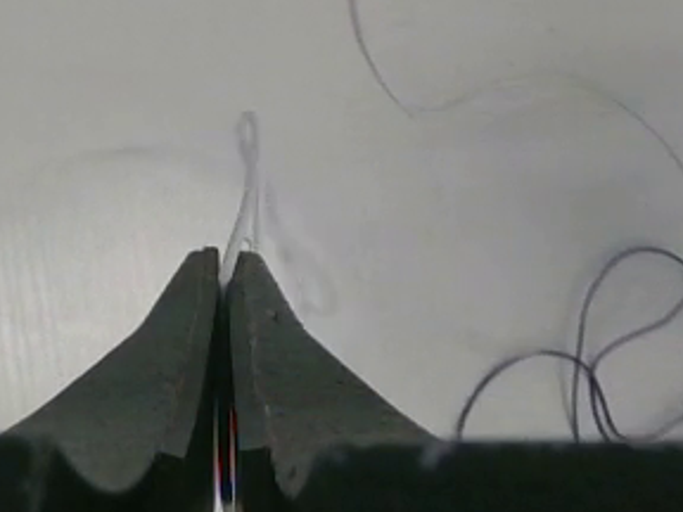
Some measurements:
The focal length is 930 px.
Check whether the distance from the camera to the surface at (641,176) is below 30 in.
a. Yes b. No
a
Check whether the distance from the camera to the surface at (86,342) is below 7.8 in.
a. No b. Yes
a
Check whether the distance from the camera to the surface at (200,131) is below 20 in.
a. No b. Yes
b
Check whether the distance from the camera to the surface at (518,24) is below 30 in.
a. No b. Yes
b
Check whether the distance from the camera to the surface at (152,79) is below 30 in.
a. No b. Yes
b
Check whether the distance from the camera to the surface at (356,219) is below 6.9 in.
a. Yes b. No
b
